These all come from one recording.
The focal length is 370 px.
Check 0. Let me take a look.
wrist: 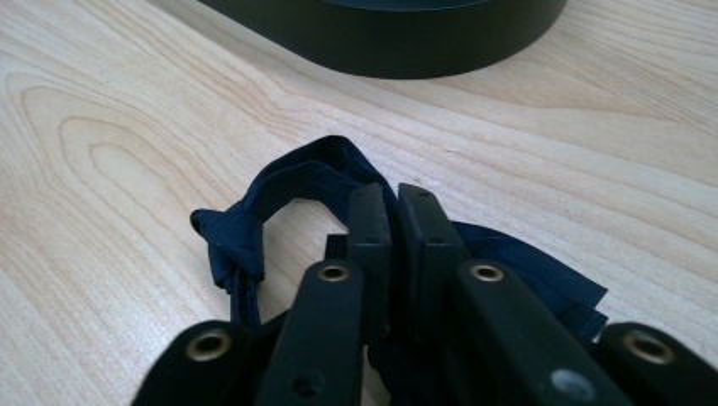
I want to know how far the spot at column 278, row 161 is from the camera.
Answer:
0.101 m
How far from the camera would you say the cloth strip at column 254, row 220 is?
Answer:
0.094 m
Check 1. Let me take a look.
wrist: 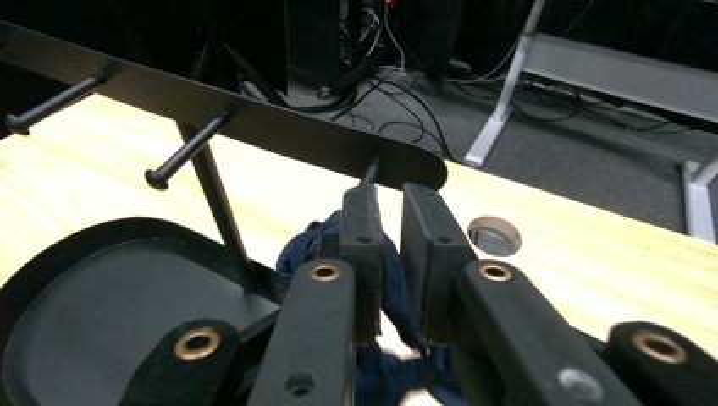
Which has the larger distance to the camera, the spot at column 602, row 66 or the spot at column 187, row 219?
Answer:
The spot at column 602, row 66
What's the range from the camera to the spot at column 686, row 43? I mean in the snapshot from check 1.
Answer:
1.436 m
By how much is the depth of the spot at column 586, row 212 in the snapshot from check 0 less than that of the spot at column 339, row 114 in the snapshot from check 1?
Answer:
1.465 m
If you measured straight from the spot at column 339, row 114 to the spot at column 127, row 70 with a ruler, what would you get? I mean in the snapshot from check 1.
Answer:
1.462 m
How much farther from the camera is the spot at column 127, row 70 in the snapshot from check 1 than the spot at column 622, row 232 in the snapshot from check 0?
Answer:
0.044 m
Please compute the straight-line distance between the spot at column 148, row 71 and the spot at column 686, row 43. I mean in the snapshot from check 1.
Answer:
1.966 m
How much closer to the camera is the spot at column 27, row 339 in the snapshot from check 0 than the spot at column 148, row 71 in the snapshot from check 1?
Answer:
0.043 m
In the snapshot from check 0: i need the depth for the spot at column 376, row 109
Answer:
0.139 m
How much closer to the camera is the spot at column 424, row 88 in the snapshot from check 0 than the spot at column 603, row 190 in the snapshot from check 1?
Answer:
1.166 m
